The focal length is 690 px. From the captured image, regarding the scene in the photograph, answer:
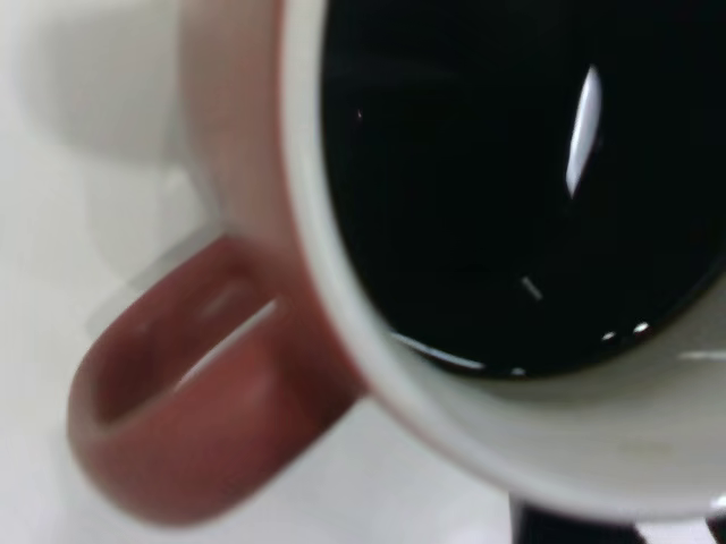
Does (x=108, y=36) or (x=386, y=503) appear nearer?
(x=108, y=36)

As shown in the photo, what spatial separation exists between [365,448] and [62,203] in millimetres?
92

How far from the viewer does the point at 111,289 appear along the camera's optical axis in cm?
15.5

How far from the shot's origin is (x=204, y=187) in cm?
15.6

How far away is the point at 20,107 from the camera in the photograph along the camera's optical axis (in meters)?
0.142

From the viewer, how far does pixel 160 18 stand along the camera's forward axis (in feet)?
0.486

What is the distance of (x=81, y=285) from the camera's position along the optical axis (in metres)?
0.153

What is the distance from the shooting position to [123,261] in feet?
0.504

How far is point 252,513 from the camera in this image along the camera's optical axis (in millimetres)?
176

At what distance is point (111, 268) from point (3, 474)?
2.14 inches

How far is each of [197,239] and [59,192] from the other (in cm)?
3.0

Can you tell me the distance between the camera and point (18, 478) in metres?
0.161

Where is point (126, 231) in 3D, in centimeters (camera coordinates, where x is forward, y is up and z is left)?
(15.2, 1.1, 5.3)

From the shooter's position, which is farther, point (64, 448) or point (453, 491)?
point (453, 491)

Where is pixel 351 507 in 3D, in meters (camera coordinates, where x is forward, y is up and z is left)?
(0.181, -0.059, 0.005)

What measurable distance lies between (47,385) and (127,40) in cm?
7.8

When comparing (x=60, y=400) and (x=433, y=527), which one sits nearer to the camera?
(x=60, y=400)

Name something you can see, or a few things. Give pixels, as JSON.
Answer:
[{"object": "handle", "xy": [170, 397]}]
